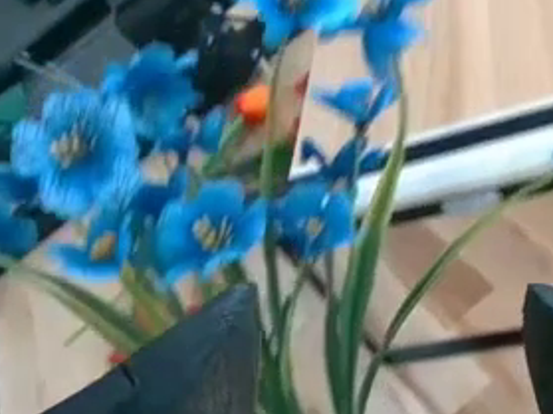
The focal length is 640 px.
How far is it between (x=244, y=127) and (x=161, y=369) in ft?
2.060

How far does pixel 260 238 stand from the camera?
191 mm

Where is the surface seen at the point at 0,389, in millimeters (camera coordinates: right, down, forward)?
(-263, 176, 648)

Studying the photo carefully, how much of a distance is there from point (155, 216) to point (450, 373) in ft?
0.906

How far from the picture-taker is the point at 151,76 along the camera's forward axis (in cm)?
20.4

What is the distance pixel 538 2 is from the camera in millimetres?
355

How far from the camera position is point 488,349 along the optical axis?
39.9 cm

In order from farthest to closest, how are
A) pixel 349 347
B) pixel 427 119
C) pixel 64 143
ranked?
pixel 427 119 > pixel 349 347 > pixel 64 143

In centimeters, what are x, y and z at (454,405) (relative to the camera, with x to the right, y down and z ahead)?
(11.1, 12.3, 38.9)

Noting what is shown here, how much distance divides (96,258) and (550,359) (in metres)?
0.140

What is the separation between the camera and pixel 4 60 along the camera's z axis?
3.617 ft

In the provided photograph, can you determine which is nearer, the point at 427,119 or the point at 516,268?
the point at 427,119

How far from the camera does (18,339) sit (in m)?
0.685

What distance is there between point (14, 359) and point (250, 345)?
63.8 cm

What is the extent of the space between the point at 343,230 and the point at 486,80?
18.5 cm

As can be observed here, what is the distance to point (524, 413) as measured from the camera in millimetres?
363

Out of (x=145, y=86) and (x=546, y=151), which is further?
(x=546, y=151)

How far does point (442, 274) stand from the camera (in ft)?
1.491

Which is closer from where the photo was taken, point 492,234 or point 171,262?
point 171,262

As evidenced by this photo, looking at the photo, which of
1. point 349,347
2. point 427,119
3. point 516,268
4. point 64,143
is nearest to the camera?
point 64,143

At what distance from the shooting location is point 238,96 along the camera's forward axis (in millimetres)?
742

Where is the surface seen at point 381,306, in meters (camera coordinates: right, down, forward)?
(0.078, 0.073, 0.467)

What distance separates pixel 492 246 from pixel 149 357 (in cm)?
40.5
